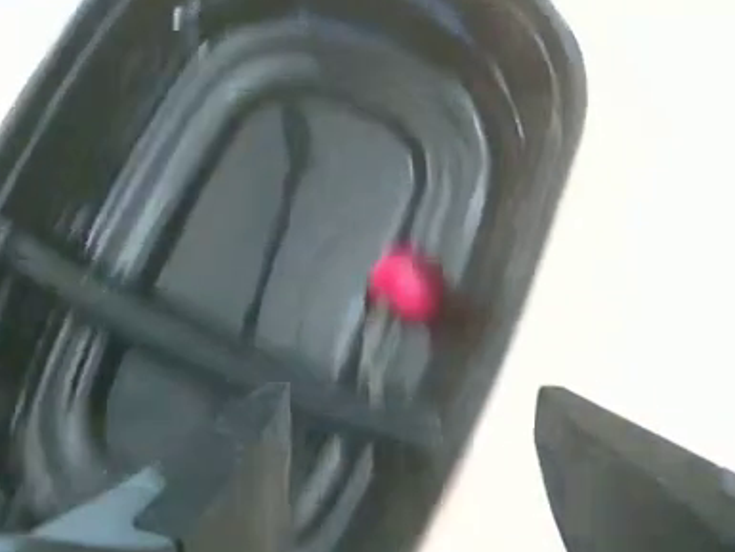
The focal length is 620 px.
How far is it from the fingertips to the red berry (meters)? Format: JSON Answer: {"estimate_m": 0.099}
